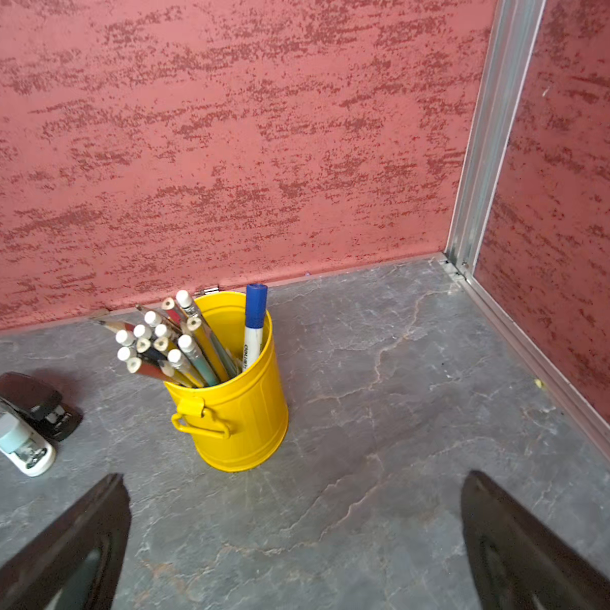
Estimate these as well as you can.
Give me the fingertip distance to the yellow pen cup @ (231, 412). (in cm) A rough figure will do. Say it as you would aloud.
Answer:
sixteen centimetres
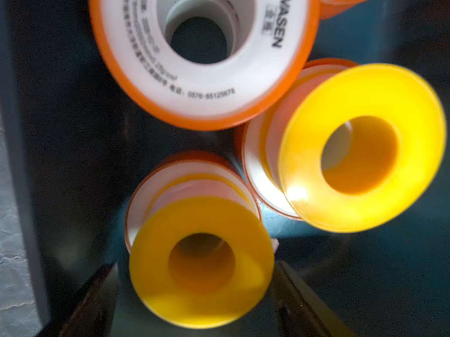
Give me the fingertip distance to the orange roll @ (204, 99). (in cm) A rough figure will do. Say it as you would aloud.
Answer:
seven centimetres
